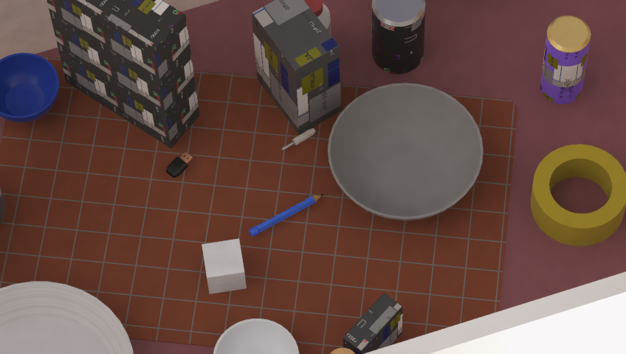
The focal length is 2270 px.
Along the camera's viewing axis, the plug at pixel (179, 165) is 281 cm out.
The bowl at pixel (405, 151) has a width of 18 cm.
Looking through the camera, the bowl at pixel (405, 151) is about 282 cm away.
